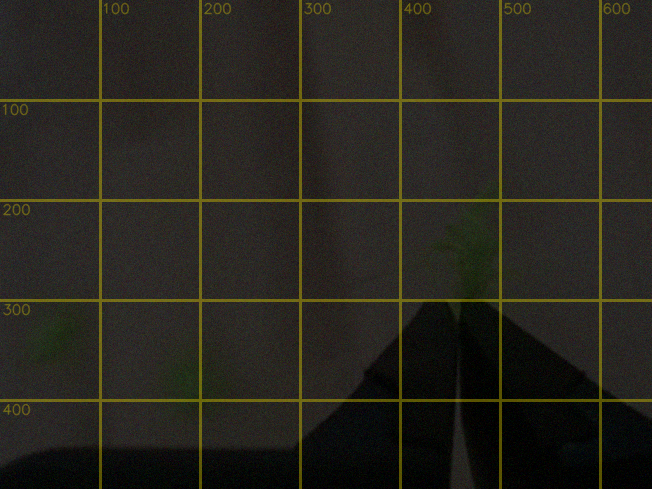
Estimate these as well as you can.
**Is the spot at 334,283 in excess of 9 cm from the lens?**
Yep.

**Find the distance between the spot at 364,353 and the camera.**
~20.2 cm.

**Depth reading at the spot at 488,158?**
~20.1 cm.

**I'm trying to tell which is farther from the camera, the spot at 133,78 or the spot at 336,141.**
The spot at 133,78.

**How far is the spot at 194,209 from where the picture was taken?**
~24.7 cm.

